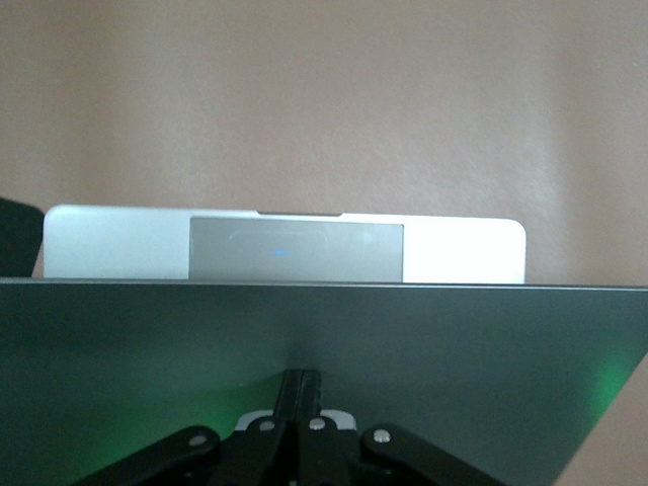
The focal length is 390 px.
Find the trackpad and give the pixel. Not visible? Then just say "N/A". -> <296, 251>
